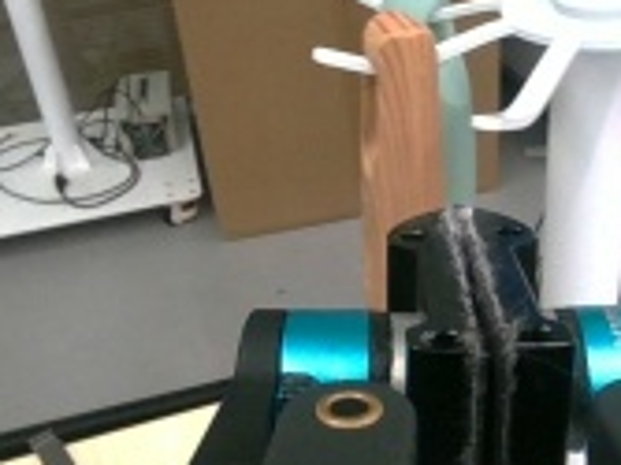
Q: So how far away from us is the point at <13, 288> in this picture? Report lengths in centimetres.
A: Approximately 195.1 centimetres
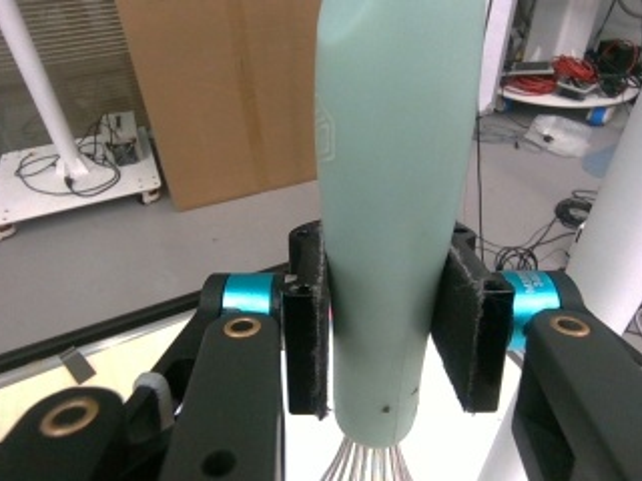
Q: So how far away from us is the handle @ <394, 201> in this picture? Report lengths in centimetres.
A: Approximately 7.6 centimetres
